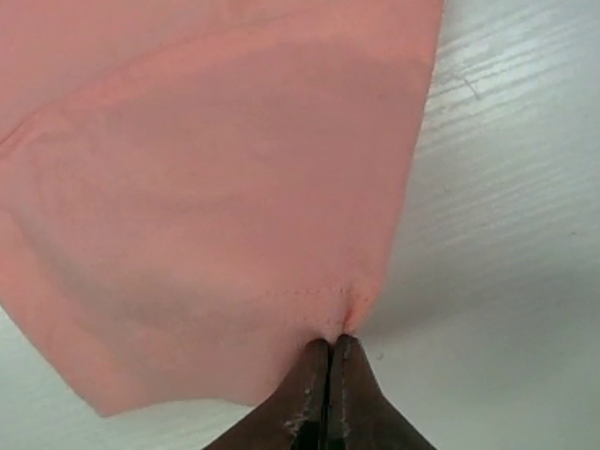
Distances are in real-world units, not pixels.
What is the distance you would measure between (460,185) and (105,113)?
0.448 ft

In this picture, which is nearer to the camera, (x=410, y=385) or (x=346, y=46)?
(x=346, y=46)

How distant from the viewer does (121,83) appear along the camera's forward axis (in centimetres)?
24.2

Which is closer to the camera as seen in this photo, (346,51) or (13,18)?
(346,51)

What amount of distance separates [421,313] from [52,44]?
0.17 metres

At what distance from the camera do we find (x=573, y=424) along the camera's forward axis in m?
0.25

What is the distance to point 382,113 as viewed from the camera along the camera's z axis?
23.3 cm

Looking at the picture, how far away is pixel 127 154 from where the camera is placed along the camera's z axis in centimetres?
23.9

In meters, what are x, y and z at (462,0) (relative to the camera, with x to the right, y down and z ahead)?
(0.064, -0.089, 0.257)

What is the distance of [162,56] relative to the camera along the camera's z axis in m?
0.24

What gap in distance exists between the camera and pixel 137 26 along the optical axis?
244mm

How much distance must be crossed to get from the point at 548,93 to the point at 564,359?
10.7cm

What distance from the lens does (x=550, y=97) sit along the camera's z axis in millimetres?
252

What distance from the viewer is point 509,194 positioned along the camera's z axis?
0.25 meters

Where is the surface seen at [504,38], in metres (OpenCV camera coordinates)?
(0.081, -0.074, 0.255)

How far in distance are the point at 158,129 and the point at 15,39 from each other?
6.6 cm

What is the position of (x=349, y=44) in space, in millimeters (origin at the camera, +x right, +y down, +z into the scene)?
(18, -62, 229)

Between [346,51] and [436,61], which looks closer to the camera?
[346,51]

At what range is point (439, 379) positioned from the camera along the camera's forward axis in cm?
25.7

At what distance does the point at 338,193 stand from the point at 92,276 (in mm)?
97
